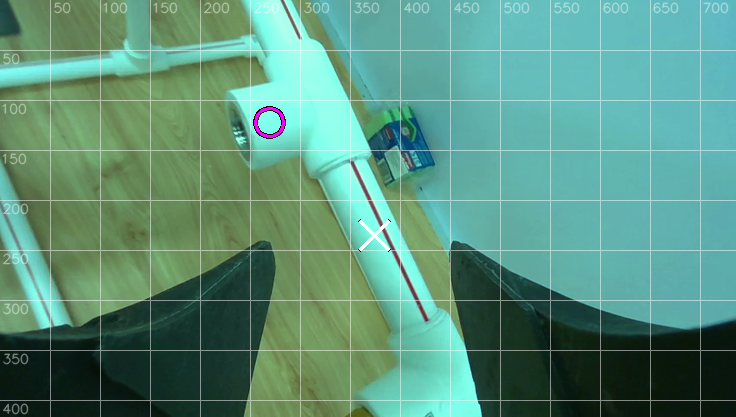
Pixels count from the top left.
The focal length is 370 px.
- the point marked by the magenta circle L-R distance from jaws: 0.04 m to the left.
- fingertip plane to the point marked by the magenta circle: 0.05 m.
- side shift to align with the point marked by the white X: 0.01 m to the right.
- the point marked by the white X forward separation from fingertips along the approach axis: 0.02 m.
